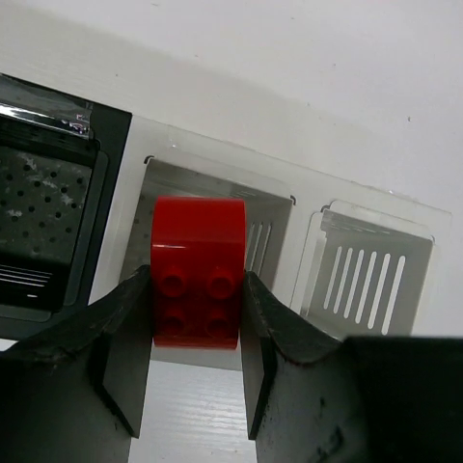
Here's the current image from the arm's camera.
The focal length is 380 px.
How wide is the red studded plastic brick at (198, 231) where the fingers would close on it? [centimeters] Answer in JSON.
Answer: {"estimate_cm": 3.2}
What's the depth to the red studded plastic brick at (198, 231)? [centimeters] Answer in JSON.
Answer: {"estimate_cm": 12.8}
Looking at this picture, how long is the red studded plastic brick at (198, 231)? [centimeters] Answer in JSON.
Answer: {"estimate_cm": 5.4}
